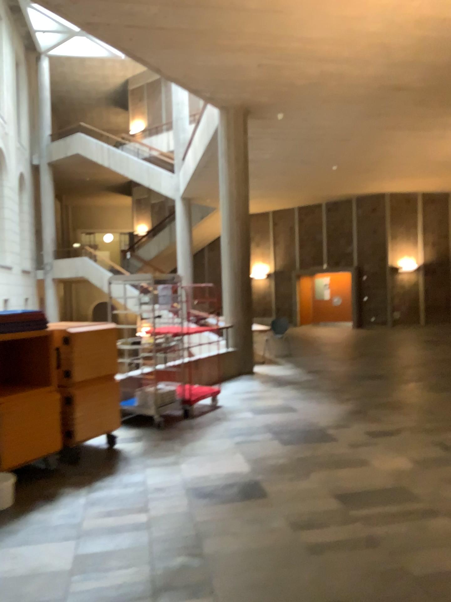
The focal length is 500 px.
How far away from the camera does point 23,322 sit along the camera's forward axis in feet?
14.0

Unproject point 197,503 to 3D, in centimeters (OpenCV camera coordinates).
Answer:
(-22, 151, 366)

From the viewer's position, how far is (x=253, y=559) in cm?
288

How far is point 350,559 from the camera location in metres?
2.84

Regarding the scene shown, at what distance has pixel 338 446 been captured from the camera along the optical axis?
474 centimetres

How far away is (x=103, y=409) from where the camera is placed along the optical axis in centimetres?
489

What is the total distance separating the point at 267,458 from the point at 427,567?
1.94 meters

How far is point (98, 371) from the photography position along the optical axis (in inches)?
191

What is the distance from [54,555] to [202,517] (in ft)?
3.22

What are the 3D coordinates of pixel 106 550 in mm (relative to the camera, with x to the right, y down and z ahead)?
(-736, 1529, 3018)

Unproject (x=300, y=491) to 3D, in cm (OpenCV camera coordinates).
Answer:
(57, 149, 383)

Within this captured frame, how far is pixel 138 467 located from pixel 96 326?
4.49 ft

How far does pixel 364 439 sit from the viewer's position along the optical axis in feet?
16.0

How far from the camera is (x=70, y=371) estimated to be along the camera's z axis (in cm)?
456

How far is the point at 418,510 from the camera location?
11.3ft
